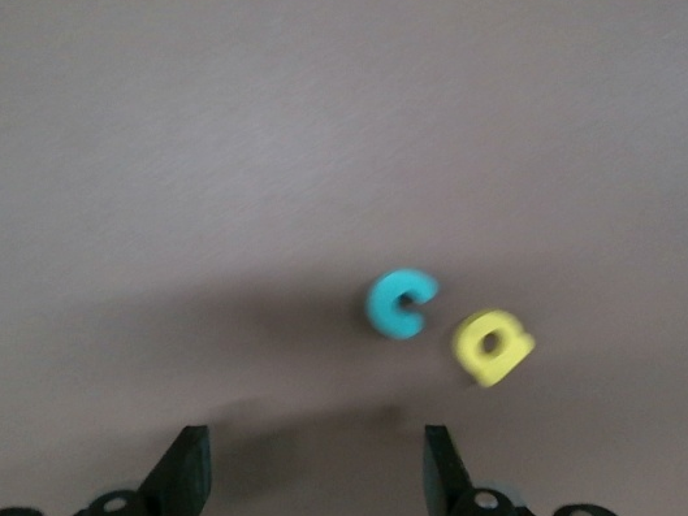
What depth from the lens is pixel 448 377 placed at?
20.2cm

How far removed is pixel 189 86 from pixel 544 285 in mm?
158

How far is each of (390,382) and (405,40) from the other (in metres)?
0.133

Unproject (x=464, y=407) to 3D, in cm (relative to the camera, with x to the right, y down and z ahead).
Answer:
(4.9, 6.0, 20.3)

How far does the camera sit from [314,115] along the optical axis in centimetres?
19.0

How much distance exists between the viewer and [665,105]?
0.206 metres

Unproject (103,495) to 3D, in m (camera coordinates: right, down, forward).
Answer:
(-0.054, 0.053, 0.113)

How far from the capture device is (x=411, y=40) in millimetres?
193

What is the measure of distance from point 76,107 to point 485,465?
0.210 m

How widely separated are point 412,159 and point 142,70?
0.346ft

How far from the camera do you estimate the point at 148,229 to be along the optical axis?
0.186m

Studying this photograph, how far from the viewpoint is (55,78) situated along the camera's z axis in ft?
0.591

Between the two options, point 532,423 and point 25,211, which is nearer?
point 25,211

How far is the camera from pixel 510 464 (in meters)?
0.207

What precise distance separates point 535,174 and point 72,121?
6.96 inches

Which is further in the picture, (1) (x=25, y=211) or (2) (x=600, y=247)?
(2) (x=600, y=247)

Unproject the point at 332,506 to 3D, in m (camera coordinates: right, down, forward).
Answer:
(-0.005, 0.098, 0.199)

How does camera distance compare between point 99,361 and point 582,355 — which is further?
point 582,355

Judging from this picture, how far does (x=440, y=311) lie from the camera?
0.200 metres

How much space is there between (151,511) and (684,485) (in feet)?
0.721

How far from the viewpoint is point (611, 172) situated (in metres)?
0.205
